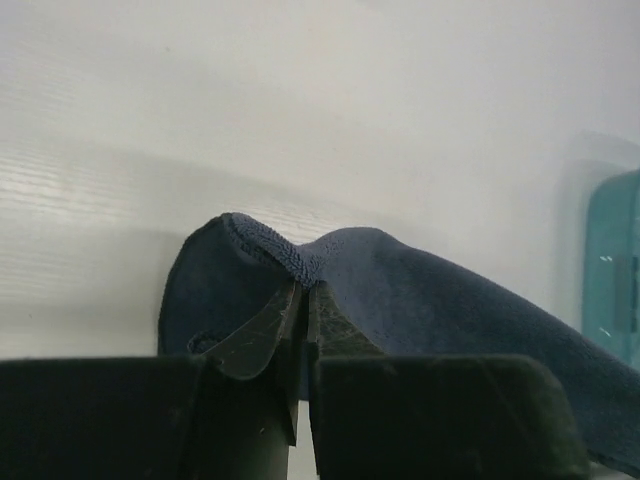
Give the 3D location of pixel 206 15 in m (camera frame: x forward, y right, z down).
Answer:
(0.285, -0.085, -0.169)

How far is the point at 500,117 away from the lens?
0.432 m

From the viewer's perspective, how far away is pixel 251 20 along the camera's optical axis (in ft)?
0.985

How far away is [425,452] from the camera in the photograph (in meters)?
0.029

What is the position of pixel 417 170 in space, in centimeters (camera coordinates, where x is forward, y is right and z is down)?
(37.6, 9.1, -7.2)

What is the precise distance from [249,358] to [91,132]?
0.240 m

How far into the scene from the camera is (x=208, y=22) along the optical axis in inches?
11.22

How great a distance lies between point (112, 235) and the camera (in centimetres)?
25.7

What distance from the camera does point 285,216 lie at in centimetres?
31.4

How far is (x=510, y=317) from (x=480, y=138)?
0.273 meters

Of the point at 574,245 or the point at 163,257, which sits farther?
the point at 574,245

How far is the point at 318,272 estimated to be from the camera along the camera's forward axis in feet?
0.508

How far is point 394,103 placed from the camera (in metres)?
0.364

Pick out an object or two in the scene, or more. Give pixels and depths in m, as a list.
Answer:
- dark navy towel (430, 300): 0.209 m

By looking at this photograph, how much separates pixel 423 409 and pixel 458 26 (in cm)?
46.2

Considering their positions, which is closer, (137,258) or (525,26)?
(137,258)

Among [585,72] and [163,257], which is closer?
[163,257]

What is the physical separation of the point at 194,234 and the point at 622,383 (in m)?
0.262
